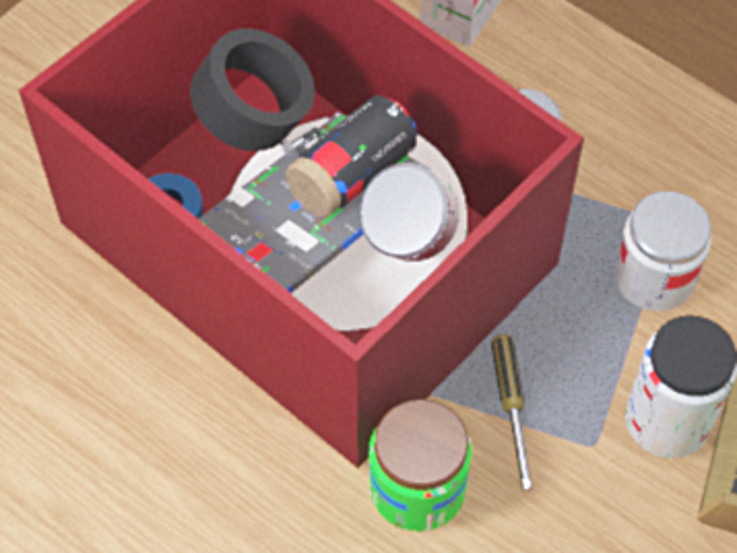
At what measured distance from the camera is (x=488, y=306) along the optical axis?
4.812 ft

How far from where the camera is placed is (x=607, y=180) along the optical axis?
162.2 centimetres

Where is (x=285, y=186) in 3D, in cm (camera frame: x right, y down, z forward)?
(-7.6, -8.3, 146.2)

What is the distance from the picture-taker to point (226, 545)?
1.42 metres

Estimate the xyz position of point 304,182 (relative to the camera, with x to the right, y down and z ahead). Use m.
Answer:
(-0.056, -0.083, 1.398)

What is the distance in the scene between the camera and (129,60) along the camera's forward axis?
4.886 ft

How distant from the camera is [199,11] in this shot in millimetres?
1530

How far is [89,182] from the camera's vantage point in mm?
1439

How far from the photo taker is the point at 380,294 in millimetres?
1449

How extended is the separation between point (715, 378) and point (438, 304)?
0.822 ft

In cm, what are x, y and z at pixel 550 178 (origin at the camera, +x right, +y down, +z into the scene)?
(16.0, -8.7, 137.4)

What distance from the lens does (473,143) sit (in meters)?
1.51

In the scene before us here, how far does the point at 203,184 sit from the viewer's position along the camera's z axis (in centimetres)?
161.4
